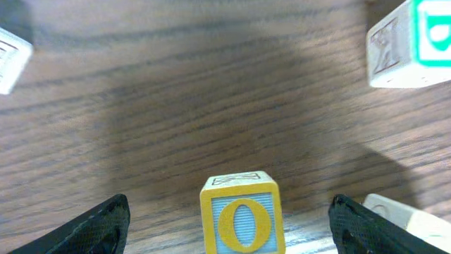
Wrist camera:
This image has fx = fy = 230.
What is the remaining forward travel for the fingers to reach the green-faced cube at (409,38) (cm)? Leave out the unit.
2.6

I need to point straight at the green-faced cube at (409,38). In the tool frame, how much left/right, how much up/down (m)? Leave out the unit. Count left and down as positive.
(-0.073, -0.064)

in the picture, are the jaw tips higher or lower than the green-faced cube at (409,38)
lower

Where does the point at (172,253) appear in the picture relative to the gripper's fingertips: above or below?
below

